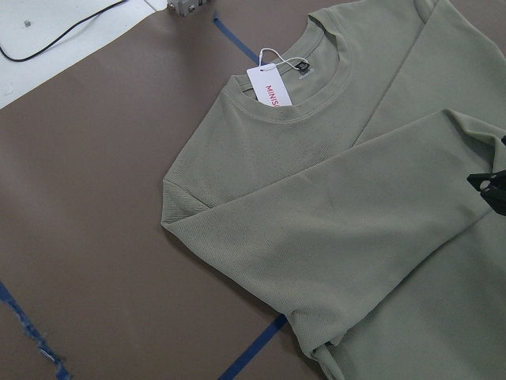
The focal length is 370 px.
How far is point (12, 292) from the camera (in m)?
0.363
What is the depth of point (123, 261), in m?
0.384
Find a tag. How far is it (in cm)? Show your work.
Location: (267, 83)
Edges: (255, 93), (282, 81)
Size in pixels = √((282 − 255)² + (93 − 81)²) = 30 px
Physical size ≈ 4.0 cm
Distance = focal length × physical size ÷ size in pixels = 370 × 4.0 ÷ 30 = 49.3 cm
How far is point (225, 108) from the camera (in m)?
0.459
